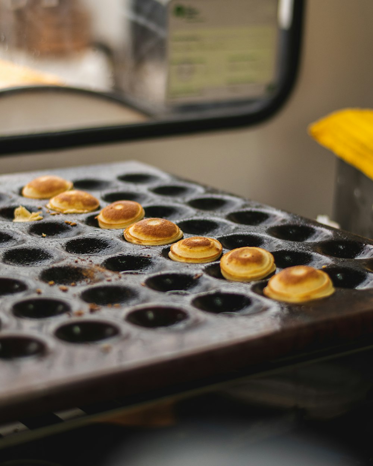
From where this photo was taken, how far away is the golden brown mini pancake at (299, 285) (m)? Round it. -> 0.62 m
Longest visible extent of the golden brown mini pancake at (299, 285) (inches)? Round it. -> 2 in
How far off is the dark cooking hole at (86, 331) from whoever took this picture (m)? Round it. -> 0.58 m
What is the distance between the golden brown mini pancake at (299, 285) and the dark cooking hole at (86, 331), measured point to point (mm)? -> 148 mm
